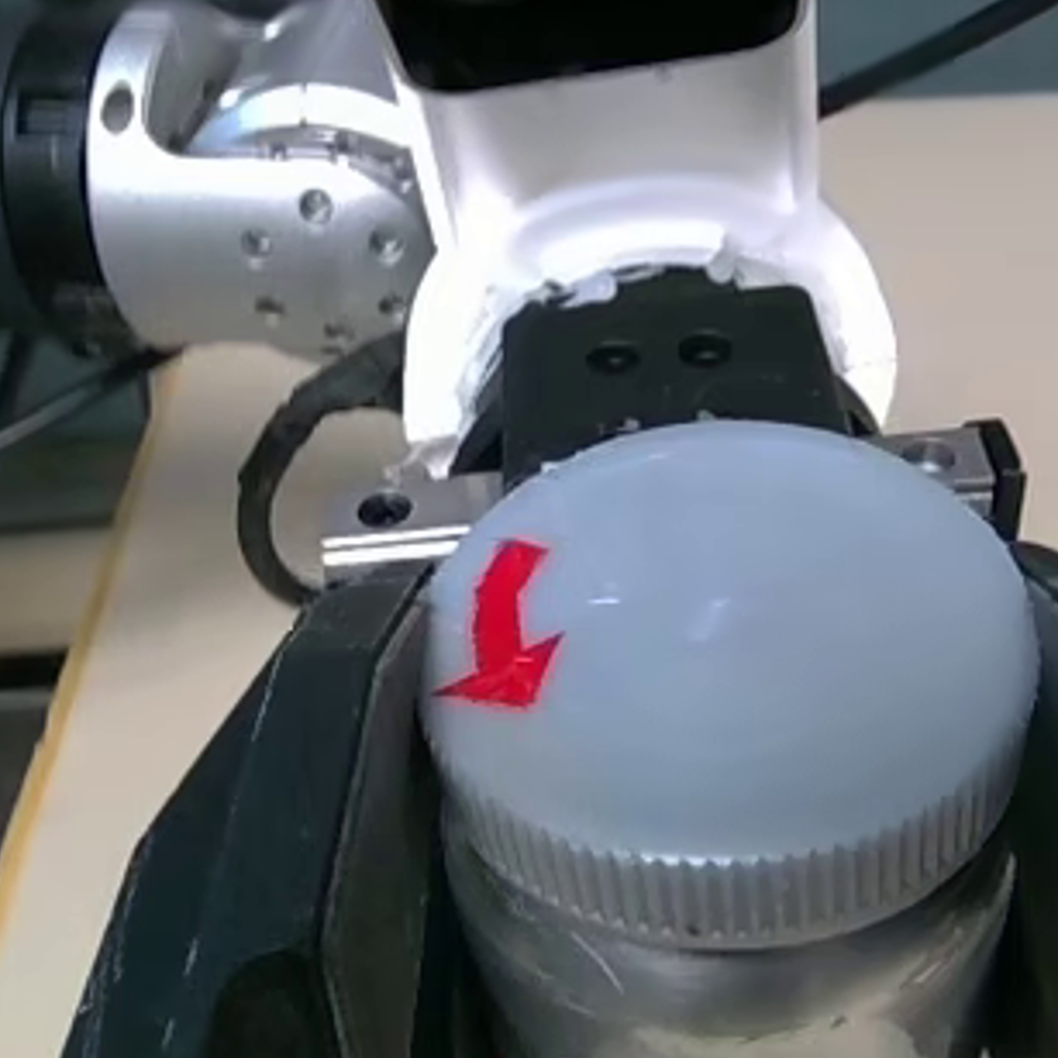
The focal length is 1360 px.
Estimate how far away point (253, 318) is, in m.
0.255
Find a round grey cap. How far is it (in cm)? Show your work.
Pixel: (735, 649)
Endpoints: (429, 684), (1035, 684)
Size in pixels = 1035 - 429 = 606 px
Actual size ≈ 4.7 cm
Depth = focal length * actual size / size in pixels = 1360 * 4.7 / 606 = 10.5 cm
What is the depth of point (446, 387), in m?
0.187
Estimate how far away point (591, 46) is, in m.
0.164
